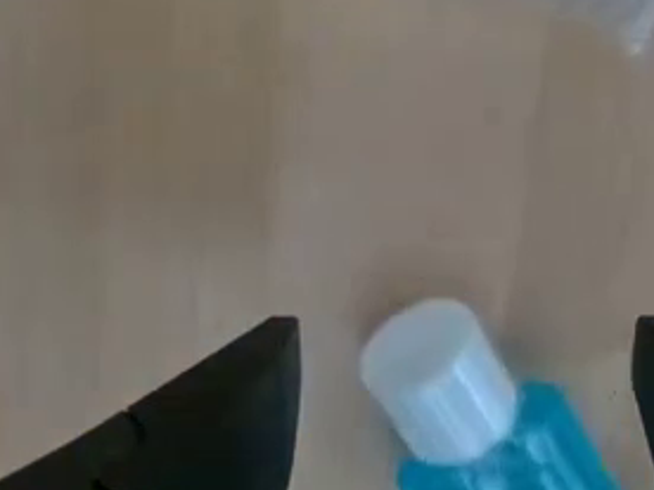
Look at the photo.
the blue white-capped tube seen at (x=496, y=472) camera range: 13.8 cm
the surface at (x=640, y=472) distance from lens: 16.9 cm
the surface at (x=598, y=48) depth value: 12.8 cm
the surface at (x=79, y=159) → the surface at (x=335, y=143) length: 4.0 cm
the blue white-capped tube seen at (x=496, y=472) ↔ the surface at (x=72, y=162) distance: 9.0 cm
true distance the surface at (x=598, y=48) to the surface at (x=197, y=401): 9.2 cm
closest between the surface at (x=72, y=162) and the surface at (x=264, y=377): the surface at (x=264, y=377)
